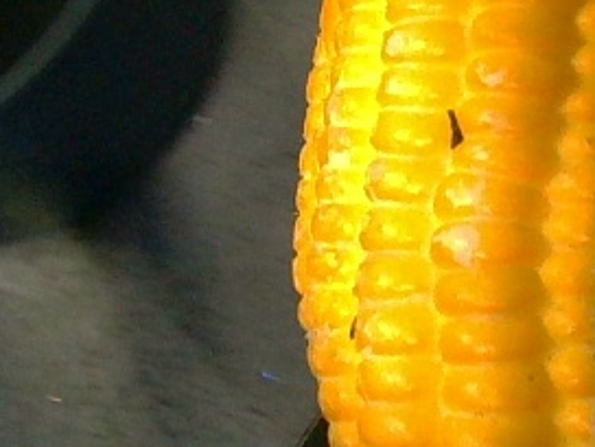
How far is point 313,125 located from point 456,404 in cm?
3.0

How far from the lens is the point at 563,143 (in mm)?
68

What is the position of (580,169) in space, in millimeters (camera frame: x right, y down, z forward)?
(23, -4, 68)

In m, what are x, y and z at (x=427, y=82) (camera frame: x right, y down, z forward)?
(0.011, -0.012, 0.072)

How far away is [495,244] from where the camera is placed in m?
0.067

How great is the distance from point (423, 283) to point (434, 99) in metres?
0.015

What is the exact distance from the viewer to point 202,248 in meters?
0.289

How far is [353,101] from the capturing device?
0.255 feet

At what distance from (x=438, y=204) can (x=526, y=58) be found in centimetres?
1.4

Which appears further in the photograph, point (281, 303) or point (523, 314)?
point (281, 303)

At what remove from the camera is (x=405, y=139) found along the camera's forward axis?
0.073m

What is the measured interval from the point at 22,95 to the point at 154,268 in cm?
8.9

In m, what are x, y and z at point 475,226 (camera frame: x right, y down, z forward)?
(0.014, 0.000, 0.068)

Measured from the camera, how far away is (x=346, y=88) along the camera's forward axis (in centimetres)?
7.9

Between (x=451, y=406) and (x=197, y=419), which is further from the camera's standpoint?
(x=197, y=419)

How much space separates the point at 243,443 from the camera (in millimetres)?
266

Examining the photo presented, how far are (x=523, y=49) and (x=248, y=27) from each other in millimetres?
252

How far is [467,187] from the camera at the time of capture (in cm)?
6.9

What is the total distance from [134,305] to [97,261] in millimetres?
21

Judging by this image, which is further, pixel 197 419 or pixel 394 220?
pixel 197 419

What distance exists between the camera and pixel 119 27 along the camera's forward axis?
233mm
